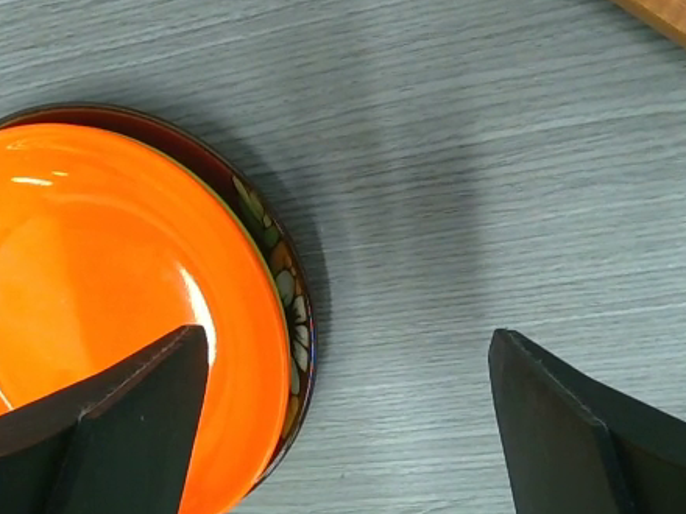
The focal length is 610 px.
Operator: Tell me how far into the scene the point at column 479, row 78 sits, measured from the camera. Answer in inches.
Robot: 7.6 in
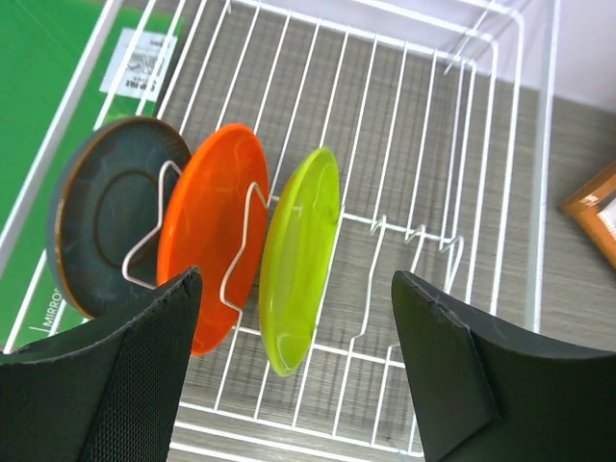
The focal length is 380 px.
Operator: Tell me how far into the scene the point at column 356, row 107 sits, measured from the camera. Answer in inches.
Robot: 14.6 in
